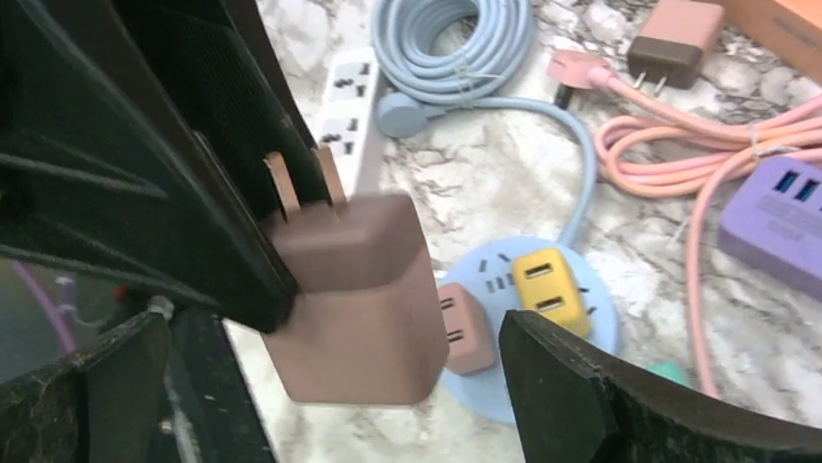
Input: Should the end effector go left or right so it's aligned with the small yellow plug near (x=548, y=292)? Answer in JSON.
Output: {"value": "right"}
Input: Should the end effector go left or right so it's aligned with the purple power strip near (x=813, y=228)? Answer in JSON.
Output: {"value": "right"}
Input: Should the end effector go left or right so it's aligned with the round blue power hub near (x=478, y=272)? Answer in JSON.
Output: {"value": "right"}
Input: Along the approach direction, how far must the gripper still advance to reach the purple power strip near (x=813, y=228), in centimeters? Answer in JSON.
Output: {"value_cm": 9.6}
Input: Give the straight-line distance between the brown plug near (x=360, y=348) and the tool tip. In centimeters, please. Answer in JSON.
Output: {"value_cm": 2.5}
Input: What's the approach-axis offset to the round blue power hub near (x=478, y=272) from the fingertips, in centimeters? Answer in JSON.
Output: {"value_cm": 12.8}
